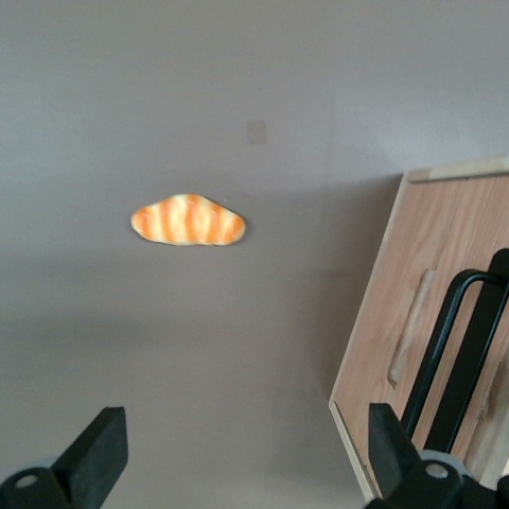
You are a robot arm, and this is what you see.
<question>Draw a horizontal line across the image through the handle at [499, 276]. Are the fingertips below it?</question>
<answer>Yep</answer>
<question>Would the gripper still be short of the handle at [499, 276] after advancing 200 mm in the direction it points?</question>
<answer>Nope</answer>
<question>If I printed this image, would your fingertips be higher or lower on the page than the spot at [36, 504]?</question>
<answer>Higher</answer>
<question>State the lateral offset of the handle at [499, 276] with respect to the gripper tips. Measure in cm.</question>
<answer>17.5 right</answer>
